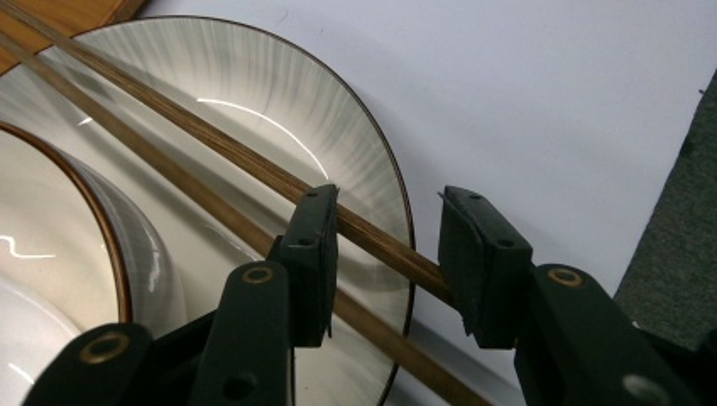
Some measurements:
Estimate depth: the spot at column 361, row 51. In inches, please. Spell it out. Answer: seven inches
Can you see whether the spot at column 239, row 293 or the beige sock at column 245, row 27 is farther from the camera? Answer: beige sock not visible
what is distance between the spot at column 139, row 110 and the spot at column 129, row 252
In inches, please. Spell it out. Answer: four inches
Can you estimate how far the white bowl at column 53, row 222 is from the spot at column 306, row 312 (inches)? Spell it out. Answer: four inches
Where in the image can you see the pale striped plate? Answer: column 279, row 93
